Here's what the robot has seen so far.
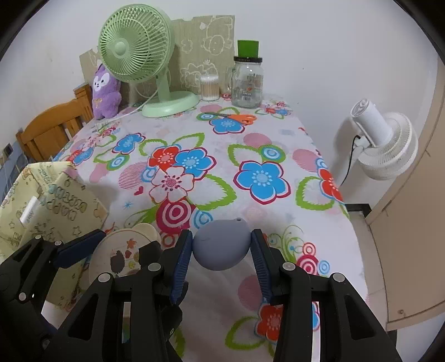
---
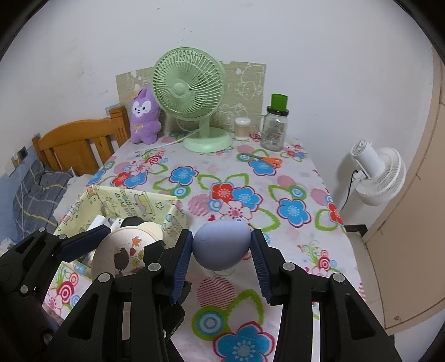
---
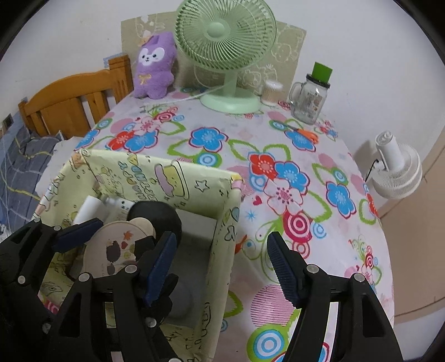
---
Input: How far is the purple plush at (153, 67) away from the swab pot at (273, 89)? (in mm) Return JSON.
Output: {"result_mm": 350}
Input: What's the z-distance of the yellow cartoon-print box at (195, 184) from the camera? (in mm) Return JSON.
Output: {"result_mm": 157}
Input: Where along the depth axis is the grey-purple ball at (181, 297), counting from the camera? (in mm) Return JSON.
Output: {"result_mm": 156}
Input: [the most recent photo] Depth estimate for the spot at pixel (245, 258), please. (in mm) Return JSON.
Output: {"result_mm": 198}
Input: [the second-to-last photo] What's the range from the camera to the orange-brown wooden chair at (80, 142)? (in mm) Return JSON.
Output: {"result_mm": 663}
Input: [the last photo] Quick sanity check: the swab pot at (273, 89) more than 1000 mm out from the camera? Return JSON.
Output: {"result": false}
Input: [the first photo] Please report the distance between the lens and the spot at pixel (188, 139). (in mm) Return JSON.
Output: {"result_mm": 315}
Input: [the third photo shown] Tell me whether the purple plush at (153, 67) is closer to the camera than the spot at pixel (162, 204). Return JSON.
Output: {"result": false}
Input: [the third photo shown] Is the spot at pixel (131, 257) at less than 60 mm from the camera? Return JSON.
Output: {"result": false}
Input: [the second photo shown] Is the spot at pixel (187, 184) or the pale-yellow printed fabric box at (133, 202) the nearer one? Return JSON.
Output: {"result": "pale-yellow printed fabric box at (133, 202)"}
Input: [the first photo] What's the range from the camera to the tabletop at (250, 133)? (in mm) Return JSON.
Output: {"result_mm": 321}
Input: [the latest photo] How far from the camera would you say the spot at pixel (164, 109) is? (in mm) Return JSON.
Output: {"result_mm": 394}
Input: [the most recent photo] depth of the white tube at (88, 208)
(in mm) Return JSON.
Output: {"result_mm": 157}
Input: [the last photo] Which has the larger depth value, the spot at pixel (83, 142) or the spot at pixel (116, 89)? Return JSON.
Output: {"result": "spot at pixel (116, 89)"}
